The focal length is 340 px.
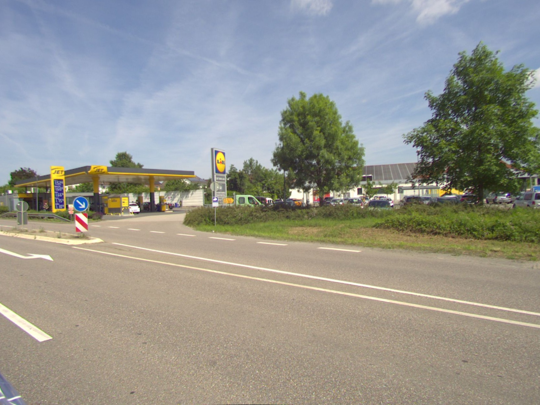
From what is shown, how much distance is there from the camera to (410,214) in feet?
60.6

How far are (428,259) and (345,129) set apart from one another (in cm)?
1449

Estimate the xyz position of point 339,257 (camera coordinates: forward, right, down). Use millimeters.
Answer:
(9299, 1896, 1458)

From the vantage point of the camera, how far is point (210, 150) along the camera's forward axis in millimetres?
27997

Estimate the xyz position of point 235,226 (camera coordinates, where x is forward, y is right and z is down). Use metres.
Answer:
(20.78, -2.18, 1.44)

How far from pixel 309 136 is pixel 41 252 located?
46.9 ft

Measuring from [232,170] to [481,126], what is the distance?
210ft

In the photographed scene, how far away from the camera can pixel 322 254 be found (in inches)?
386

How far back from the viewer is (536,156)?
18003 mm

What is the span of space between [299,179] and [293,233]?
3.94m

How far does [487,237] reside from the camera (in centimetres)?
1309

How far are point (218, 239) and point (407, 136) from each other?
13.9m

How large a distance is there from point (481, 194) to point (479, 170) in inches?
83.6

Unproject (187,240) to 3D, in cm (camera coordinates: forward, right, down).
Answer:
(1474, -366, 163)

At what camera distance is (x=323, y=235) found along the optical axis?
52.7ft

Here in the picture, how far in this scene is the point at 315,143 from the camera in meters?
19.1

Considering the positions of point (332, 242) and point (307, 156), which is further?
point (307, 156)

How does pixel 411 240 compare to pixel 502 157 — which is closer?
pixel 411 240

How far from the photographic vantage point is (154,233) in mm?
18957

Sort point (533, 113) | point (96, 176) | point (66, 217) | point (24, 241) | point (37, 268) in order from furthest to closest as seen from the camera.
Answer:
1. point (96, 176)
2. point (66, 217)
3. point (533, 113)
4. point (24, 241)
5. point (37, 268)

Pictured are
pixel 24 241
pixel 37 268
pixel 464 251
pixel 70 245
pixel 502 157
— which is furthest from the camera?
pixel 502 157

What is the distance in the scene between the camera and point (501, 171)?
17.6 m

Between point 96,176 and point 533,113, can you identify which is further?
point 96,176
